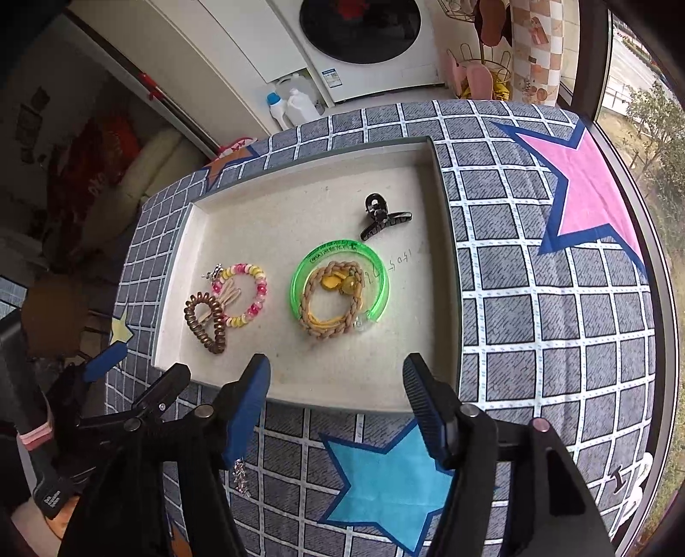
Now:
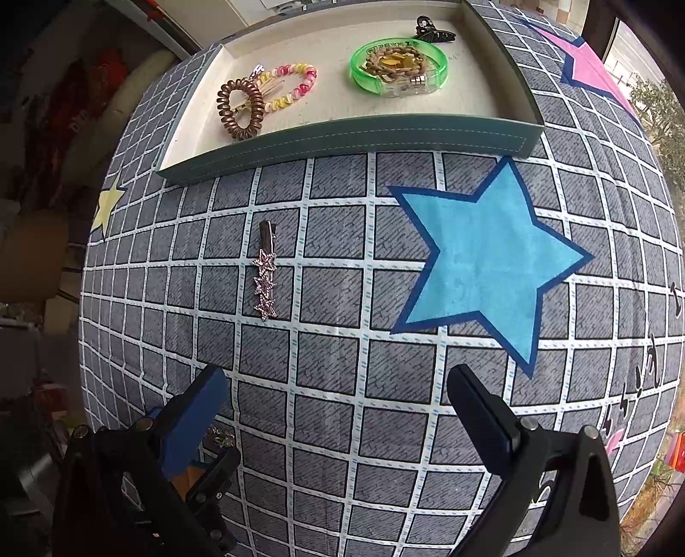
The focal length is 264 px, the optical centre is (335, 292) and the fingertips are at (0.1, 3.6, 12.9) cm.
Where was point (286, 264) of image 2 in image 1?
[252, 468]
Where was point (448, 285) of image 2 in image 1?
[354, 507]
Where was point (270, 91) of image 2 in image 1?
[229, 300]
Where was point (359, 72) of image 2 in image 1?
[297, 308]
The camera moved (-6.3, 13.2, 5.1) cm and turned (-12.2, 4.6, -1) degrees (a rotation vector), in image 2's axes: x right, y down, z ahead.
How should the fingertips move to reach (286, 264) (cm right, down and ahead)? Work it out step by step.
Same point in image 1: (252, 468)
Lens distortion: too large to triangulate
Depth by eye ≈ 16.3 cm
Right of the camera = (x − centre x) × depth / focal length = (286 − 335) × 16.3 / 264 = -3.0 cm
Down from the camera = (y − centre y) × depth / focal length = (264 − 292) × 16.3 / 264 = -1.7 cm
From the fingertips = (right, down, depth) − fingertips = (-3.0, -1.7, 16.3) − (0.1, 3.6, 12.9) = (-3.1, -5.3, 3.4) cm
Is that point where the fingertips would close? no
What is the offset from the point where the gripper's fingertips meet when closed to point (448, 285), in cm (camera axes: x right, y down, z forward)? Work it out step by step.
Same point in image 1: (354, 507)
Lens distortion: too large to triangulate
Depth by eye ≈ 13.4 cm
Right of the camera ≈ 6.1 cm
Down from the camera ≈ -0.4 cm
From the fingertips = (right, down, depth) − fingertips = (6.1, -0.4, 13.4) − (0.1, 3.6, 12.9) = (6.0, -4.0, 0.5) cm
Is that point where the fingertips would close? no
